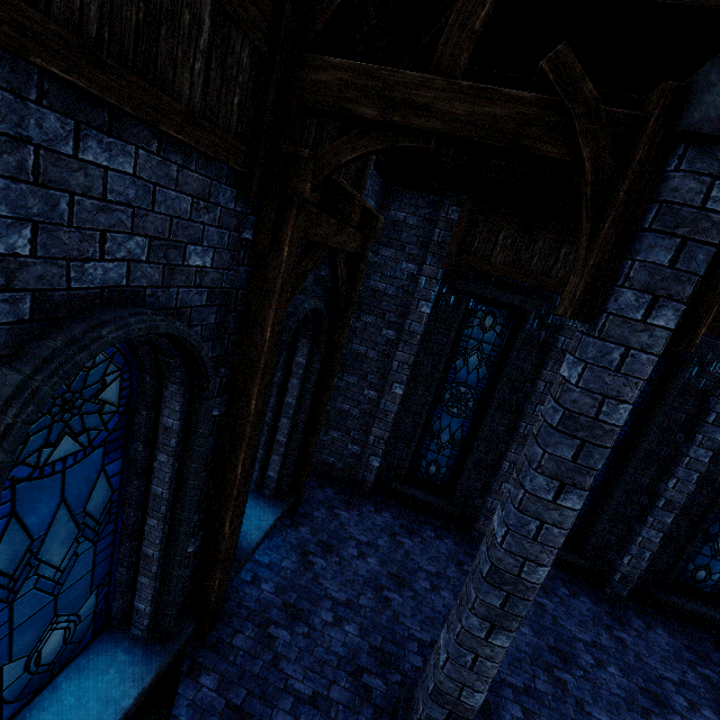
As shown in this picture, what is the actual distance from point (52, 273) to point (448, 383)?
24.7 ft

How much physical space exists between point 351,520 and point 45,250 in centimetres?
756

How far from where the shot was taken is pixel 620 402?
9.29 ft

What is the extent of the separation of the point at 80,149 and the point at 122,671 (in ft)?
16.5

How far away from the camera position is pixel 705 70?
230 cm

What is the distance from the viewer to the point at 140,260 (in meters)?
2.51

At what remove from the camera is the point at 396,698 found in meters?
4.97

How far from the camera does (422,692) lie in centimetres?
406

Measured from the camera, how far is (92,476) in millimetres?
3260

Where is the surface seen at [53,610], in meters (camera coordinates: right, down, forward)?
(-2.84, 2.32, 3.34)

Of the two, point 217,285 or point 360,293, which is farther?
point 360,293

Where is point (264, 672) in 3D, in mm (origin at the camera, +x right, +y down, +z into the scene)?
(-1276, 4190, 4832)

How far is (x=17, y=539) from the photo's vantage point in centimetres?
276

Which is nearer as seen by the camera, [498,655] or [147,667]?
[498,655]

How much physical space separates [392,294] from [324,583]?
227 inches

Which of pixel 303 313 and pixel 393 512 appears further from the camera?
pixel 393 512

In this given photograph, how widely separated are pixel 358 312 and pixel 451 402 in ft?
10.0

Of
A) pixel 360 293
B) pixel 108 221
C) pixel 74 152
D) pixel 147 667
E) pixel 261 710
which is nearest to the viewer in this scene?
pixel 74 152

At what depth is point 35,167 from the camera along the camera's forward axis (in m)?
1.77

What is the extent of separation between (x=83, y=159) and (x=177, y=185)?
68 cm

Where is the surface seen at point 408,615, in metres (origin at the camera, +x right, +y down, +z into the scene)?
(0.84, 4.41, 6.20)

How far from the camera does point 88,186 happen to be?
2.03m

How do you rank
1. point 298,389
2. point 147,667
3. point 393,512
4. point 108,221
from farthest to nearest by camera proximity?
point 393,512
point 298,389
point 147,667
point 108,221
